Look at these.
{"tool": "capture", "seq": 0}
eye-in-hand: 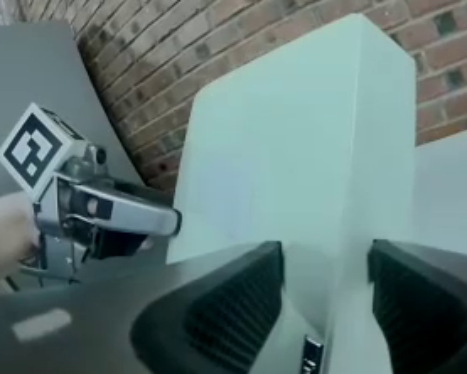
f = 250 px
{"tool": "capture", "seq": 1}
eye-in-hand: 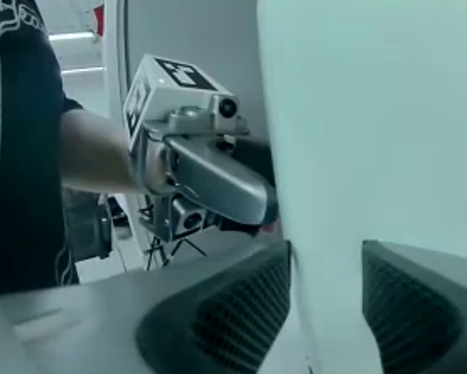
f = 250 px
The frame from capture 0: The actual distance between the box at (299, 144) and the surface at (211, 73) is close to 582 mm.
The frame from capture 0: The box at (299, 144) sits 121 mm from the camera.
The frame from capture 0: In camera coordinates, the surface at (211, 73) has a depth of 631 mm.
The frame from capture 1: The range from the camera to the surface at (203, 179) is 177 mm.
